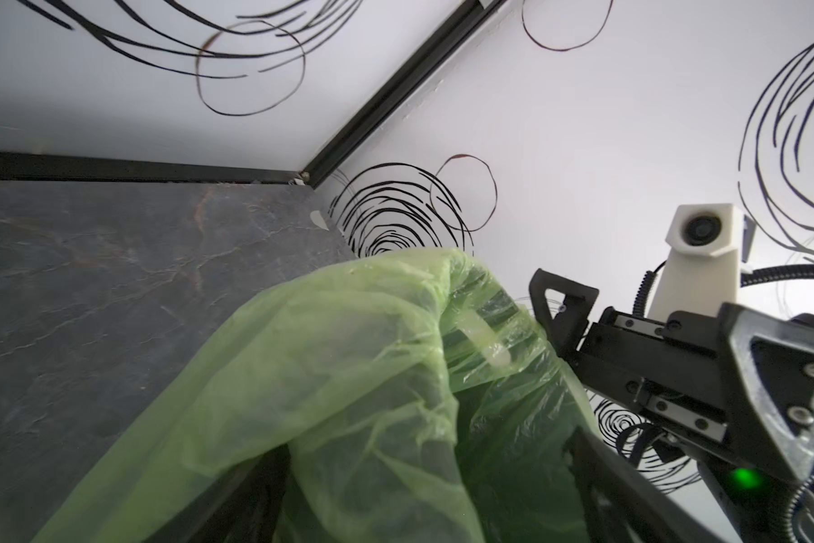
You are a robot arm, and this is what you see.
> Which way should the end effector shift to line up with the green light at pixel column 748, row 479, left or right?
Easy: right.
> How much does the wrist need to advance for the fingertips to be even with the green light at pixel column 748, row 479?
Close to 2.6 inches.
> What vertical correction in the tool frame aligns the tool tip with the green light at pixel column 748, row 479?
5.0 inches down in the wrist view.
